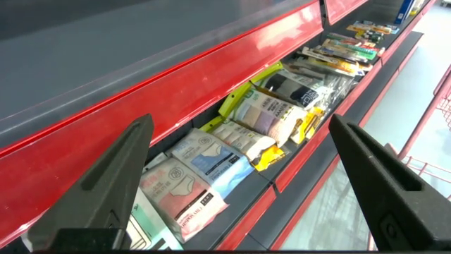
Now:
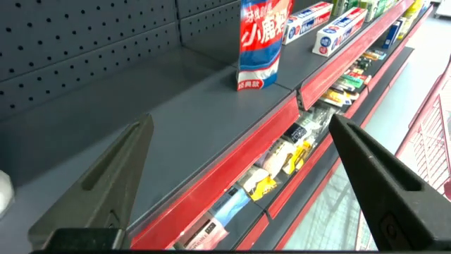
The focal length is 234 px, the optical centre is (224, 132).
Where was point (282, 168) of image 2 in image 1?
[291, 137]
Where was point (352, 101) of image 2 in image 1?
[365, 72]
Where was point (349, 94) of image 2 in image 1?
[362, 66]
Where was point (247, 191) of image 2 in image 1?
[250, 160]
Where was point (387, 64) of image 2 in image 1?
[401, 38]
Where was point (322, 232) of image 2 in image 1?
[331, 219]
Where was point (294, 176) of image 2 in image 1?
[304, 146]
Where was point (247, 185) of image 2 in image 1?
[251, 153]
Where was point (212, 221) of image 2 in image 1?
[209, 192]
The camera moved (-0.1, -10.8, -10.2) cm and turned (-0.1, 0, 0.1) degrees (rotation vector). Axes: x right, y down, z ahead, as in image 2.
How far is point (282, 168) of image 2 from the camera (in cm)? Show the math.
Same point in image 1: (291, 137)
Lens distortion: small
With the camera's turn undone = (291, 137) rotated by (0.1, 0, -0.1) degrees = (291, 136)
Parallax in y = 136 - 168 = -32 px
Pixels from centre = 136 - 132 = 4 px
Depth = (focal length * move down - pixels from centre * move ahead) / parallax = (234 * (-10.8) - 4 * (-10.2)) / (-32) = (-2527.2 - (-40.8)) / (-32) = -2486.4 / (-32) = 77.7 cm
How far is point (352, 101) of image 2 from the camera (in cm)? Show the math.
Same point in image 1: (365, 72)
Lens distortion: small
With the camera's turn undone = (365, 72) rotated by (0.1, 0, -0.1) degrees = (365, 71)
Parallax in y = 71 - 101 = -30 px
Pixels from centre = 71 - 132 = -61 px
Depth = (focal length * move down - pixels from centre * move ahead) / parallax = (234 * (-10.8) - (-61) * (-10.2)) / (-30) = (-2527.2 - 622.2) / (-30) = -3149.4 / (-30) = 105.0 cm
